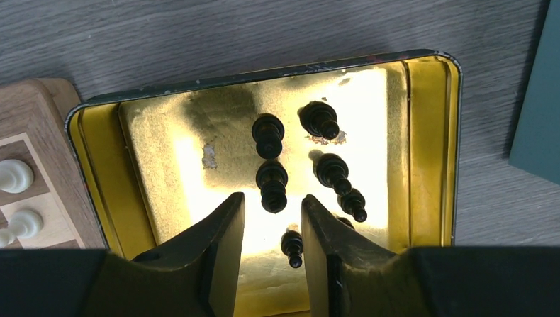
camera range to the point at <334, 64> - 5.0 inches
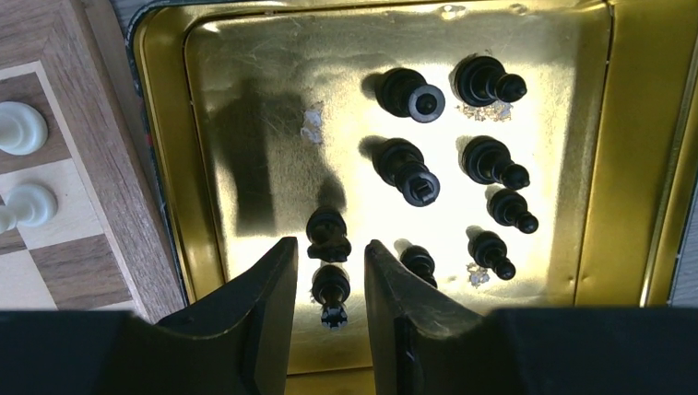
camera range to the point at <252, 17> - 5.8 inches
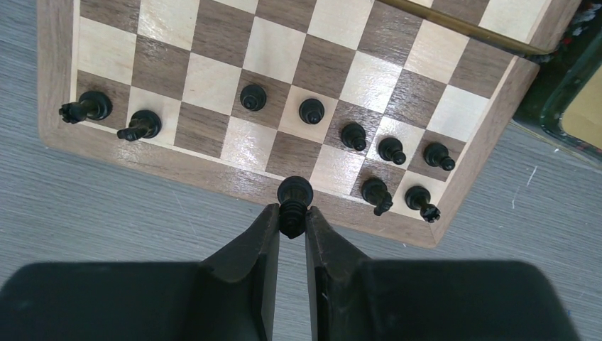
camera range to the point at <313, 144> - 7.9 inches
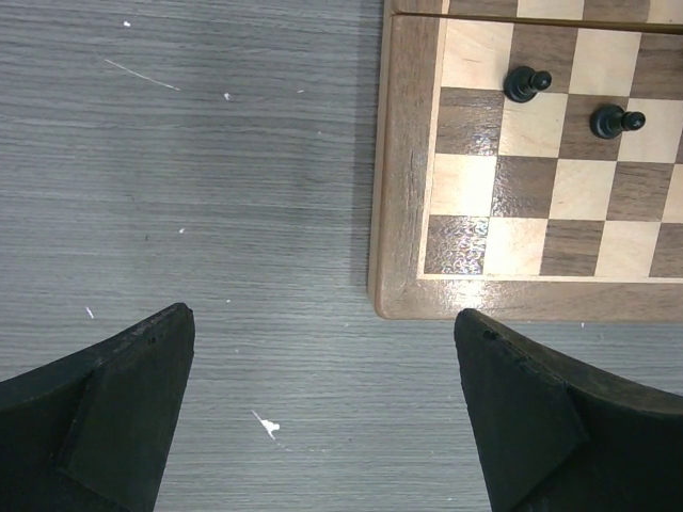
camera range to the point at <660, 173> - 9.2 inches
